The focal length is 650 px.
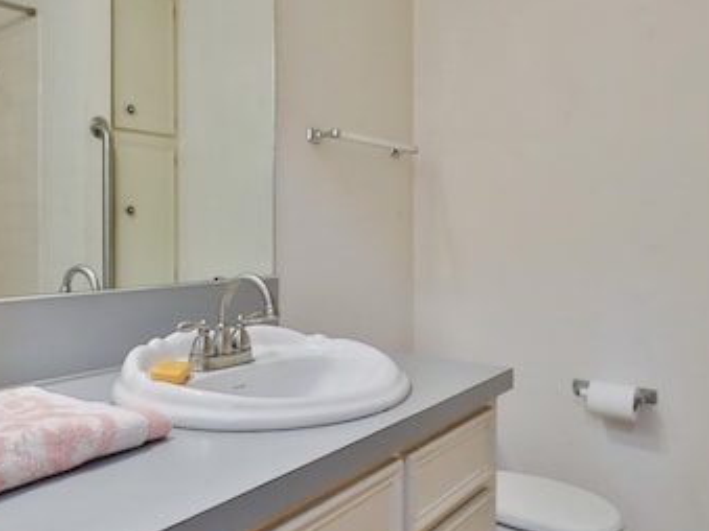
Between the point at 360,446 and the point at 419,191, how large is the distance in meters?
1.48

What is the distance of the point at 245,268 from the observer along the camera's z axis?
1560 mm

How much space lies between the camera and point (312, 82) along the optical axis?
175cm

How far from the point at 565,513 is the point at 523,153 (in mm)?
1012

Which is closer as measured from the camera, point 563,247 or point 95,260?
point 95,260

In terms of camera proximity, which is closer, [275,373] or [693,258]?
[275,373]

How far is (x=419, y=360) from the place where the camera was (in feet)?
4.74

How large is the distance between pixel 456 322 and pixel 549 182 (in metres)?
0.52

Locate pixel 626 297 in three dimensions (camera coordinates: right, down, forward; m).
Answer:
(0.73, 0.08, 1.95)

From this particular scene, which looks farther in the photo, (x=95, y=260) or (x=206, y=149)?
(x=206, y=149)

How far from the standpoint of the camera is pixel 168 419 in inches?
32.3

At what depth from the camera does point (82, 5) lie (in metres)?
1.17

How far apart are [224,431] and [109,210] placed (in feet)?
1.97

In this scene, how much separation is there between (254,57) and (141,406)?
1006mm

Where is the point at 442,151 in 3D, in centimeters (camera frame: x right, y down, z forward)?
(27, -38, 220)

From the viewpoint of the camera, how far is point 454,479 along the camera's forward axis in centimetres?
119

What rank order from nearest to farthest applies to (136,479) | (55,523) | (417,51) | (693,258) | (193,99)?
(55,523) → (136,479) → (193,99) → (693,258) → (417,51)

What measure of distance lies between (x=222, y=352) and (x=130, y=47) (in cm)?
68

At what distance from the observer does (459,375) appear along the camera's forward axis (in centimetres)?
130

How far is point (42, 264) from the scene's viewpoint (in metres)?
1.09

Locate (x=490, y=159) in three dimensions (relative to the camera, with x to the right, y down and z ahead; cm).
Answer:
(41, -34, 213)

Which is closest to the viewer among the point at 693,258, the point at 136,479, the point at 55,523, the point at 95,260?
the point at 55,523

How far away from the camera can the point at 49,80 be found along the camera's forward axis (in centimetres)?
111
